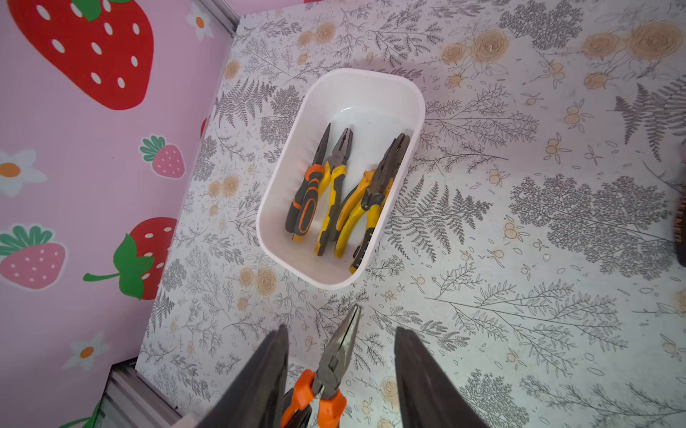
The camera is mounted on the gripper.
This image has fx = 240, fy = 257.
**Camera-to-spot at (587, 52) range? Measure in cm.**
27

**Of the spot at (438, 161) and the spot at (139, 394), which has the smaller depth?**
spot at (438, 161)

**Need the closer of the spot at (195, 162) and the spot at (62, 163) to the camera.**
spot at (62, 163)

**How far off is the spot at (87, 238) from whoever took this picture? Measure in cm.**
42

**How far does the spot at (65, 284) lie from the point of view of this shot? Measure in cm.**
40

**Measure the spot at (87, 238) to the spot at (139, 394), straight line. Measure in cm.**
28

